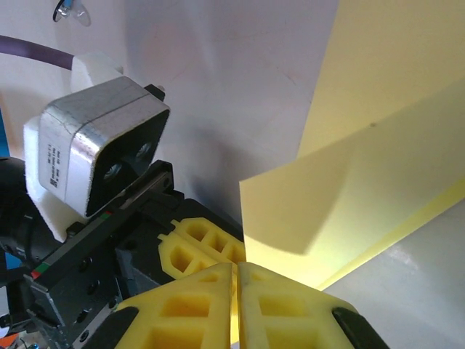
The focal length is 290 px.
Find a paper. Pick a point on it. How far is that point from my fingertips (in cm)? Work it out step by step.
Where the fingertips would meet: pixel (235, 276), depth ≈ 9.4 cm
Paper: pixel (320, 214), depth ≈ 11.9 cm
Forward = object depth − fingertip depth = 11.9 − 9.4 = 2.5 cm
Right of the fingertips ≈ 3.6 cm
Down from the fingertips ≈ -1.7 cm
Total distance = √(forward² + right² + down²) = √(2.5² + 3.6² + (-1.7)²) = 4.7 cm
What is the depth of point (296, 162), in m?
0.125
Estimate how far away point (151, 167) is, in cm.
17.7
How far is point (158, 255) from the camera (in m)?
0.126
